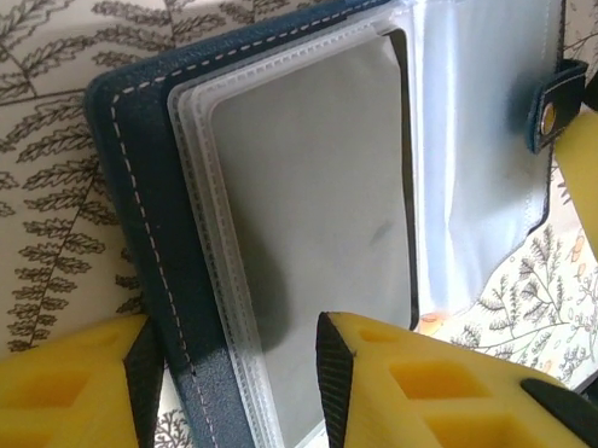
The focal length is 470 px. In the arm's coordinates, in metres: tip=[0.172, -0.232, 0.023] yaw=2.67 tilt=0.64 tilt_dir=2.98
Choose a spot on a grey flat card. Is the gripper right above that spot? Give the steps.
Grey flat card: pixel (312, 271)
Where the gripper would land: (238, 332)
Gap right in the image ≈ 0.020 m
Gap up in the image ≈ 0.007 m
Image right, in the arm's axes = (cos(yaw), sin(yaw)) = (cos(2.67), sin(2.67)) = (-0.891, 0.454)
Image up, in the arm's axes = (-sin(yaw), cos(yaw)) = (-0.454, -0.891)
Move = gap right · image right + gap up · image up = 0.020 · (-0.891, 0.454) + 0.007 · (-0.454, -0.891) = (-0.021, 0.003) m
Target = tip + move = (0.172, -0.232) + (-0.021, 0.003) = (0.151, -0.229) m
Length of the move = √((-0.021)² + 0.003²) = 0.021 m
Lined up (within 0.02 m)? 0.021 ≥ 0.02, so no
